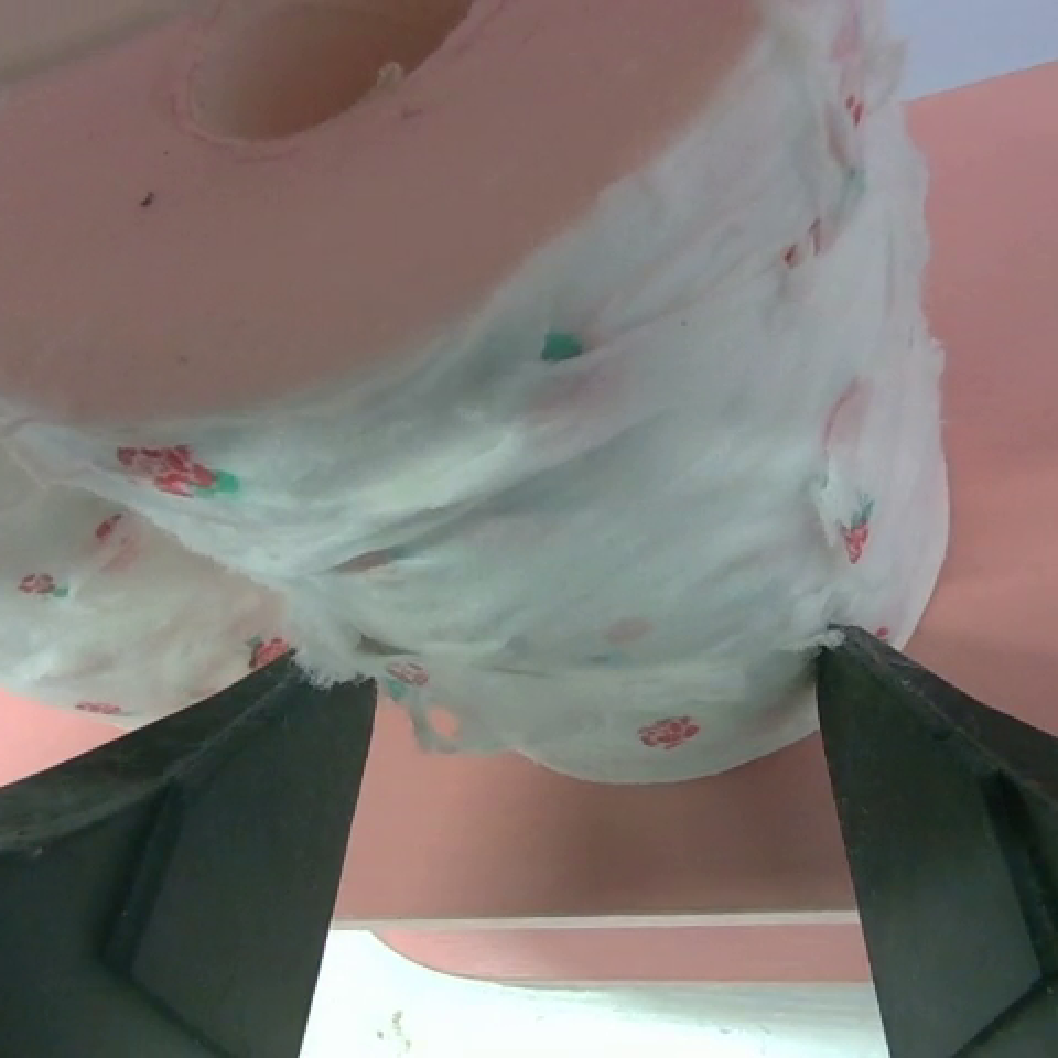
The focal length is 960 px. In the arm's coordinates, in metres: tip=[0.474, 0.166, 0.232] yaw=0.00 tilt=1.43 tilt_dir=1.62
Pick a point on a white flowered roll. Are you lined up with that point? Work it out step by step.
White flowered roll: pixel (417, 422)
Spot straight below the gripper: (595, 645)
Offset right in the image: about 0.012 m, ignoring height (the point only appears left of the landing spot because of the viewpoint)
Offset up in the image: about -0.011 m, ignoring height (the point only appears above the landing spot because of the viewpoint)
Image right, in the arm's axes = (cos(yaw), sin(yaw)) = (cos(0.00), sin(0.00)) = (1.000, 0.000)
Image up, in the arm's axes = (-sin(yaw), cos(yaw)) = (0.000, 1.000)
Move = offset right * image right + offset up * image up = 0.012 * (1.000, 0.000) + (-0.011) * (0.000, 1.000) = (0.012, -0.011) m
Goal = tip + move = (0.474, 0.166) + (0.012, -0.011) = (0.486, 0.155) m
Length of the move = sqrt(0.012^2 + (-0.011)^2) = 0.016 m
Lined up (within 0.02 m)? 0.016 < 0.02, so yes
